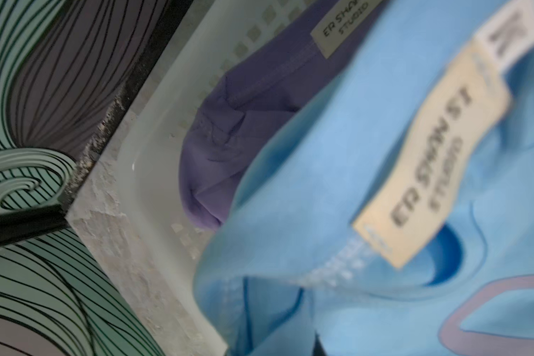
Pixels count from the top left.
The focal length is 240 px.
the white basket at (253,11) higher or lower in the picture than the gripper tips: higher
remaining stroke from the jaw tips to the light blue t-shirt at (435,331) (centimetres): 1.6
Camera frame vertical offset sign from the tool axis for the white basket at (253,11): up
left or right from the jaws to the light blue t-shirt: right
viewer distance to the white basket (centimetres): 11.6
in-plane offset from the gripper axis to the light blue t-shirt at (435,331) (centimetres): right: 8.1; down: 2.1
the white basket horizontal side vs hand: left
